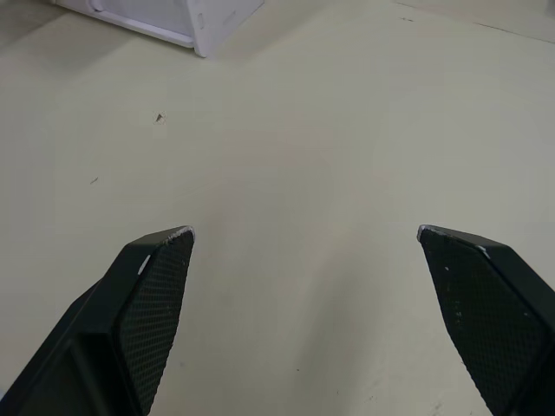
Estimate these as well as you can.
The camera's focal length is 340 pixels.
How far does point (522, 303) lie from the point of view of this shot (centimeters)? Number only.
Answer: 6.1
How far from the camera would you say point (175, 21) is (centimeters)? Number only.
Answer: 26.3
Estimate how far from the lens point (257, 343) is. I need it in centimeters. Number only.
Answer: 14.8
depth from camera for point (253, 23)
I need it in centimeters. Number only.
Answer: 29.5
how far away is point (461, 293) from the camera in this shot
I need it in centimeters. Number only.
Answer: 8.0
